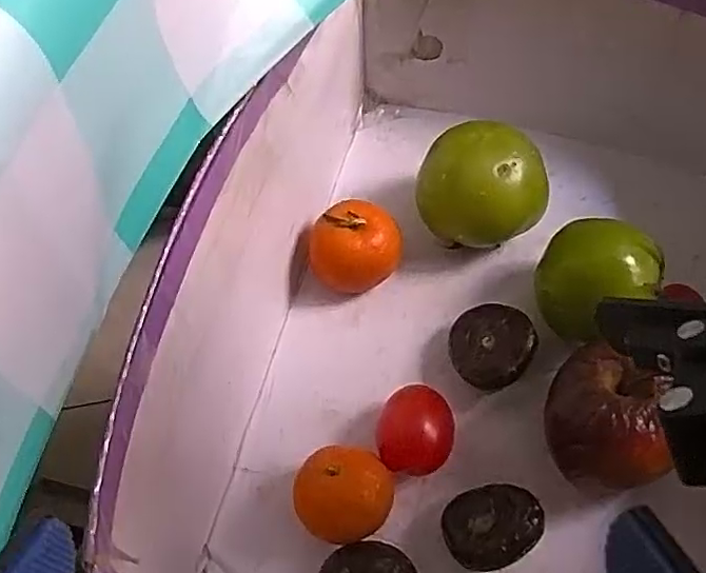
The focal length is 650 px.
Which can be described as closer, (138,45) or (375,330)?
(138,45)

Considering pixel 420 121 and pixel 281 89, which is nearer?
pixel 281 89

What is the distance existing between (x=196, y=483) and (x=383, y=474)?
7.2cm

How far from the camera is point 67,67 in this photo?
12.2cm

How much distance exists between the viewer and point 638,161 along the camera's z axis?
346 mm

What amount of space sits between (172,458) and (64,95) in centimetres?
12.4

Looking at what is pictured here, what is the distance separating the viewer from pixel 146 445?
0.593ft

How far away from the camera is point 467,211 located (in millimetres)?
283

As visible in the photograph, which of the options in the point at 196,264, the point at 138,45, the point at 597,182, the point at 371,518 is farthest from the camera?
the point at 597,182

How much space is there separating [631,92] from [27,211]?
0.31 m

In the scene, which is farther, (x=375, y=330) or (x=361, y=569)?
(x=375, y=330)

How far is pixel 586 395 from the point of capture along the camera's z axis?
235 mm

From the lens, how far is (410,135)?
14.07 inches

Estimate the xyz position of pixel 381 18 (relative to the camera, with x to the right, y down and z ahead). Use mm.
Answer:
(15, -140, 318)

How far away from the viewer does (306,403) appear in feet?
0.94

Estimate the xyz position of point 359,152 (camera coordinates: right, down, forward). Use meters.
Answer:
(0.004, -0.074, 0.352)

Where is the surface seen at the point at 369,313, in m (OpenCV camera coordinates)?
(0.008, 0.013, 0.306)

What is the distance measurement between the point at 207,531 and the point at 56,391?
0.13 meters

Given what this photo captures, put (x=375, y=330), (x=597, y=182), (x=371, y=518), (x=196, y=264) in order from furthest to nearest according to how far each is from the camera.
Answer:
(x=597, y=182) → (x=375, y=330) → (x=371, y=518) → (x=196, y=264)

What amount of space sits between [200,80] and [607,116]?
24.2cm

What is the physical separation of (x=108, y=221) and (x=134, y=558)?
96 mm

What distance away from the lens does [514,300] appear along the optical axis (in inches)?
12.06

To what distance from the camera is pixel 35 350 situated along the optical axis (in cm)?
13.0
